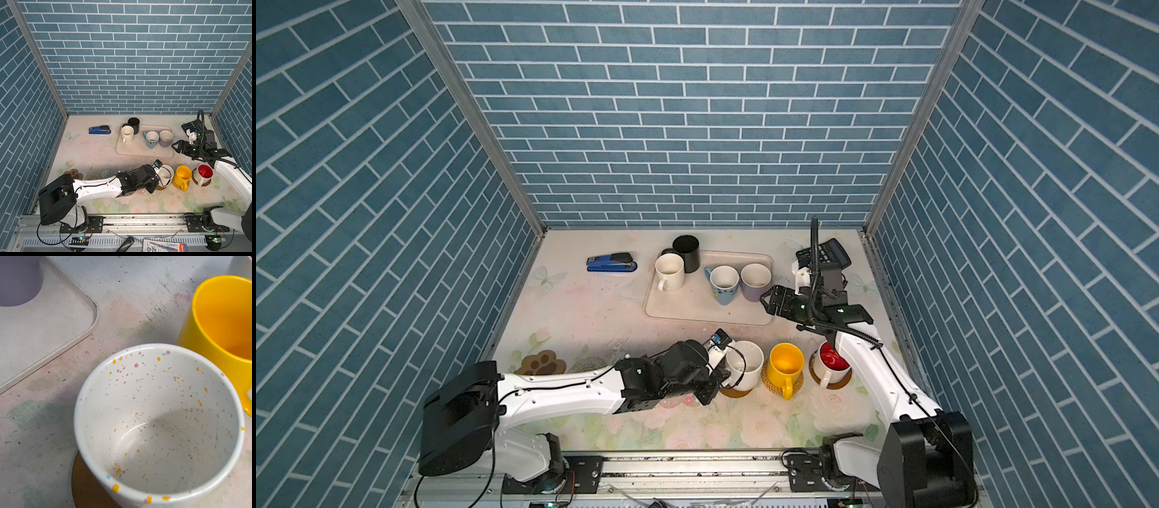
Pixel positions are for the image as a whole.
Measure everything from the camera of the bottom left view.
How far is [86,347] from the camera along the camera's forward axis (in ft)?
0.84

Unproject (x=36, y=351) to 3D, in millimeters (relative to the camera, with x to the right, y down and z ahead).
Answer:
(-96, -30, 250)

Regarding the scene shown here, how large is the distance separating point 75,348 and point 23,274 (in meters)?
0.09

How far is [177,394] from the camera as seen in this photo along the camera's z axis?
0.14 m

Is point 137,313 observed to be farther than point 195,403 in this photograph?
Yes

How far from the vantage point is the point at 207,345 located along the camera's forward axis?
0.14 meters

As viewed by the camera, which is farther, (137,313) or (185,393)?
(137,313)

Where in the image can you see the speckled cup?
(158,426)

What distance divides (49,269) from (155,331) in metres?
0.16

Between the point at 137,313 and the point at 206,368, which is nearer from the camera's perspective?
the point at 206,368

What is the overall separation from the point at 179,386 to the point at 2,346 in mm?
207

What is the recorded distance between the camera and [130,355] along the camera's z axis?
123 mm

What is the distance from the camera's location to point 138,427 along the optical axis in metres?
0.17

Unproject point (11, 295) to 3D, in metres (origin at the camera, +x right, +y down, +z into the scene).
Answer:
(-0.125, -0.089, 0.266)

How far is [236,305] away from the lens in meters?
0.18

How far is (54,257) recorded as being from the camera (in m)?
0.32

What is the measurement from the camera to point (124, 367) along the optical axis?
126mm

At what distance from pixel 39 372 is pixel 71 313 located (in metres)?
0.08
